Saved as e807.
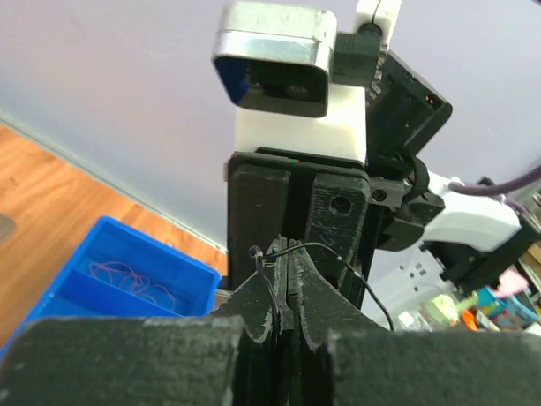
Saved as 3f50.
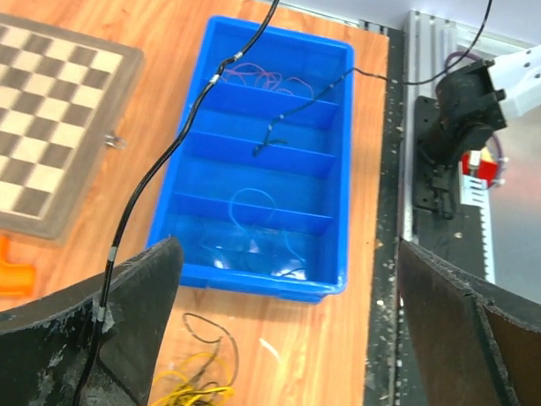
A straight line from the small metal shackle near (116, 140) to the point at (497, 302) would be 499 millimeters long.
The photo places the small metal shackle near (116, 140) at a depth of 504 millimeters.
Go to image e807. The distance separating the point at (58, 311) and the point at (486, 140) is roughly 744 millimeters.
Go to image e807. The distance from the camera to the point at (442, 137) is 687 millimeters.
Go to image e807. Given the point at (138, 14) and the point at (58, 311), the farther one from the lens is the point at (138, 14).
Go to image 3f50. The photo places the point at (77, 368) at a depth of 79 millimeters.
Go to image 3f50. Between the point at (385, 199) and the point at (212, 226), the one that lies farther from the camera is the point at (385, 199).
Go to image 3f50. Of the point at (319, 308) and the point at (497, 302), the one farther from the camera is the point at (319, 308).
